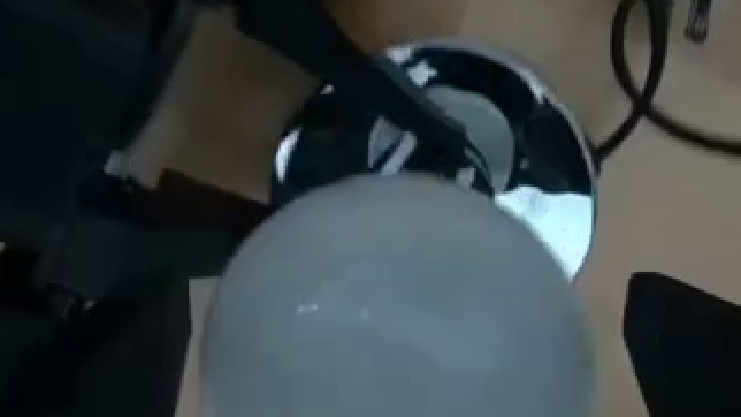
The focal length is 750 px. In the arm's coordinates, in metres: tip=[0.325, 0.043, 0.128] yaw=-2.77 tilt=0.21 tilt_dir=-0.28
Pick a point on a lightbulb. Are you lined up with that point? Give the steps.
Lightbulb: at (323, 397)
Spot straight below the gripper: (443, 125)
Error right in the image ~ -0.009 m
Error up in the image ~ -0.007 m
Image right, in the arm's axes = (cos(yaw), sin(yaw)) = (cos(-2.77), sin(-2.77)) = (-0.932, -0.363)
Image up, in the arm's axes = (-sin(yaw), cos(yaw)) = (0.363, -0.932)
Move = error right * image right + error up * image up = -0.009 * (-0.932, -0.363) + (-0.007) * (0.363, -0.932) = (0.006, 0.010) m
New position = tip + move = (0.325, 0.043) + (0.006, 0.010) = (0.331, 0.053) m
Length of the move = sqrt(0.006**2 + 0.010**2) = 0.012 m
Lined up (within 0.02 m)? 0.012 < 0.02, so yes
